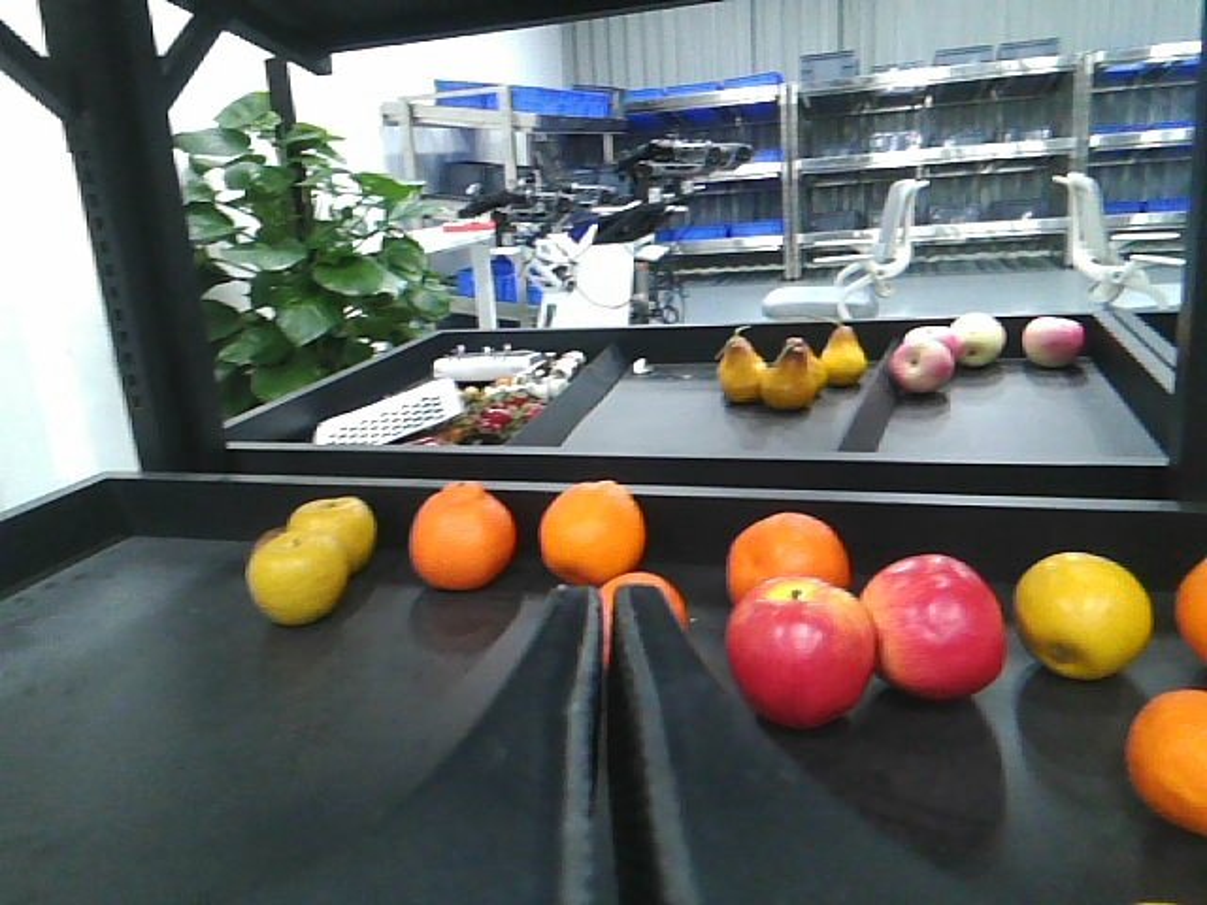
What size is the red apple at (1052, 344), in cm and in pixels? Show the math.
Actual size ≈ 7.3 cm
Opposite edges: (1052, 317), (1052, 366)
Size in the image = 366 - 317 = 49 px
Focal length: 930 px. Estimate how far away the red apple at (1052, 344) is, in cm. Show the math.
Distance = focal length · actual size / size in the image = 930 · 7.3 / 49 = 138.6 cm
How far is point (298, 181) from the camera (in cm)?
253.0
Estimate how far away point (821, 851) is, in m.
0.064
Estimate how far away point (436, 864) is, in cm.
6.1
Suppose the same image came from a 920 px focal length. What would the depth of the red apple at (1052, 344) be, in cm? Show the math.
Distance = focal length · actual size / size in the image = 920 · 7.3 / 49 = 137.1 cm
